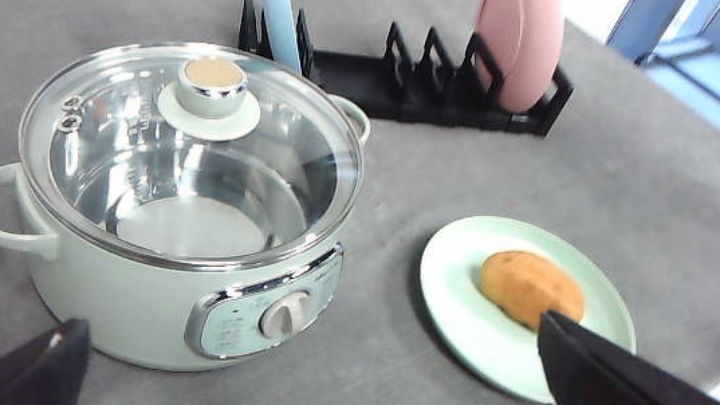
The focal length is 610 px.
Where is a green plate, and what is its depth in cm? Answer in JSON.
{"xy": [500, 349], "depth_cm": 54.1}
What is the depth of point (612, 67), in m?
1.010
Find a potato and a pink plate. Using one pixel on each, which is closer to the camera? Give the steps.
Potato: pixel (522, 282), depth ≈ 54.3 cm
Pink plate: pixel (518, 23), depth ≈ 70.0 cm
Compare the depths: 54.3 < 70.0
Closer: potato
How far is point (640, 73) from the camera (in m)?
1.020
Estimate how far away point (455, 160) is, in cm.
73.3
